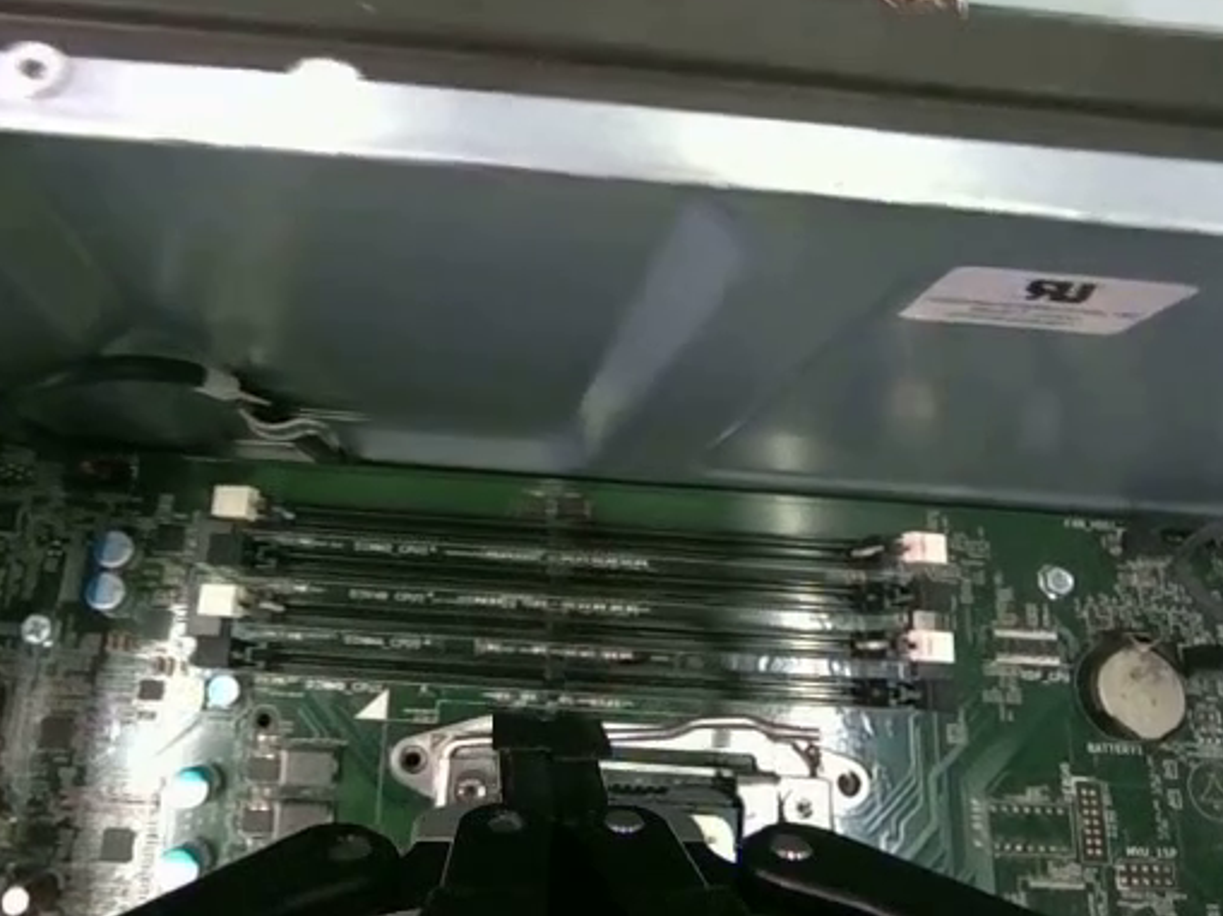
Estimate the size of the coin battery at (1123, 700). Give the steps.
Physical span ≈ 2.3 cm
Opposite edges: (1098, 726), (1167, 656)
Apparent span = √((1167 − 1098)² + (726 − 656)²) = 98 px
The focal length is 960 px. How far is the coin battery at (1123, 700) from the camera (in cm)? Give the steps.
Distance = focal length × physical span ÷ apparent span = 960 × 2.3 ÷ 98 = 22.5 cm
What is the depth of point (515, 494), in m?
0.221
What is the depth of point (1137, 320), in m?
0.124
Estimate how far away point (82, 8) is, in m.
0.076
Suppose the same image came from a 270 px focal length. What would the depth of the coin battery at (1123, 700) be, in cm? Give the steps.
Distance = focal length × physical span ÷ apparent span = 270 × 2.3 ÷ 98 = 6.3 cm
